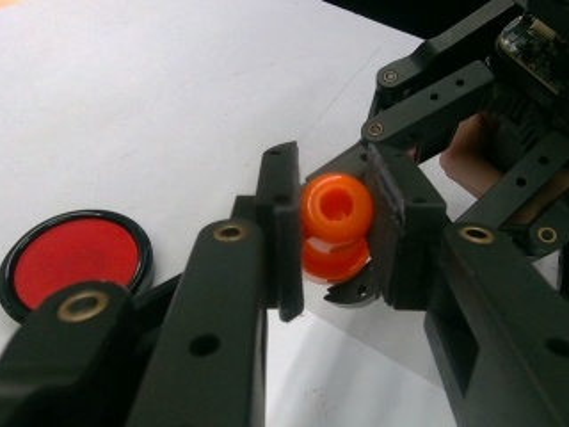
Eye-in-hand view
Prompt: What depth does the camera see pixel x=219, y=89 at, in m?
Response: The camera is 0.319 m from pixel x=219, y=89.

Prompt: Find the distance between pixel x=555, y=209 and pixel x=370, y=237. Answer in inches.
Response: It comes to 2.2 in.

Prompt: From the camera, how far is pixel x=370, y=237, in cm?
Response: The camera is 10.2 cm from pixel x=370, y=237.

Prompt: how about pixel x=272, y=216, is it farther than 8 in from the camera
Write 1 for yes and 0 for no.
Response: 0

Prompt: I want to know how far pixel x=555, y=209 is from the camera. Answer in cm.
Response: 10.6 cm or so.

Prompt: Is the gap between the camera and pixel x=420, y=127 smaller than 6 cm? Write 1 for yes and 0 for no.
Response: 0

